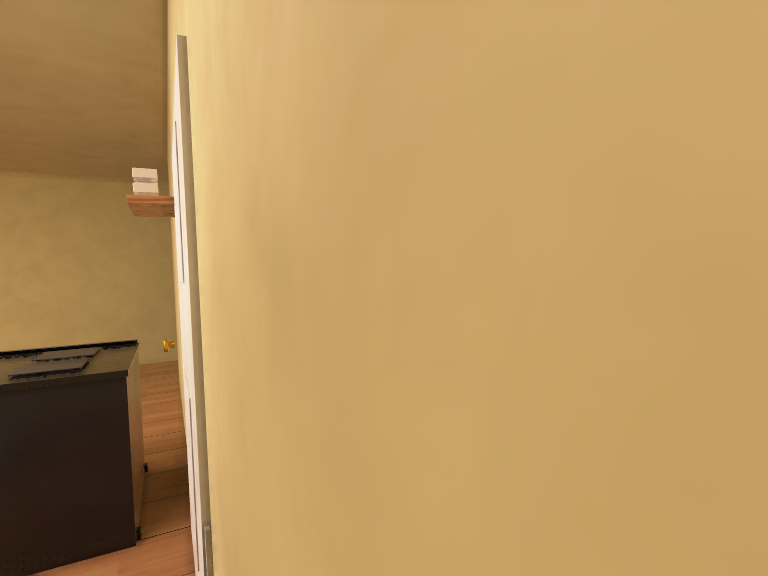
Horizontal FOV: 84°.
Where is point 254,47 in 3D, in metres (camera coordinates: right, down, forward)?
(-0.112, -0.209, 0.374)

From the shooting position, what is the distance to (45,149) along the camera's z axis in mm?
5227

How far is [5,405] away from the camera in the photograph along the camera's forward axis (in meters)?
2.00

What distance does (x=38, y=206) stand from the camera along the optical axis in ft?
20.86

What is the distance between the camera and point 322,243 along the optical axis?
0.777 ft

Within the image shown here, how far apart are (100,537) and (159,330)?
5.45m

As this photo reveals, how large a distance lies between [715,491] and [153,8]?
10.924 ft

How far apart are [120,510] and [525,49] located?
9.216 feet

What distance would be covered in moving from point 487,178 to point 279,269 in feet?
0.79

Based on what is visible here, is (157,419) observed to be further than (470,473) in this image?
Yes

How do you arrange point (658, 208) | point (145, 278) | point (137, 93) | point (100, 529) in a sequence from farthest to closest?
point (145, 278) → point (137, 93) → point (100, 529) → point (658, 208)

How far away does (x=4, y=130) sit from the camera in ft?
14.86

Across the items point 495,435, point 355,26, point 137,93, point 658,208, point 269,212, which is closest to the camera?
point 658,208

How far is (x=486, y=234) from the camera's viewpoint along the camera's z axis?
11.6cm

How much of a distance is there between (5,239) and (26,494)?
584.1cm

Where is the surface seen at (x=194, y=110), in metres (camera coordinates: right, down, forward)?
(-0.454, -0.425, 1.031)

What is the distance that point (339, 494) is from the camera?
23.1 centimetres

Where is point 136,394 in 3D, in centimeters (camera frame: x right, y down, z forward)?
(-159.1, 68.5, 276.8)

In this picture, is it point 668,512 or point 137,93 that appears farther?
point 137,93

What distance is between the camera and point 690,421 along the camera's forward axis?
0.07m

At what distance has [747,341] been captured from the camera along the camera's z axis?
0.06 metres

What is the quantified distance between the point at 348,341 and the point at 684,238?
15.7cm

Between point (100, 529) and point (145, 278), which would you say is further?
point (145, 278)
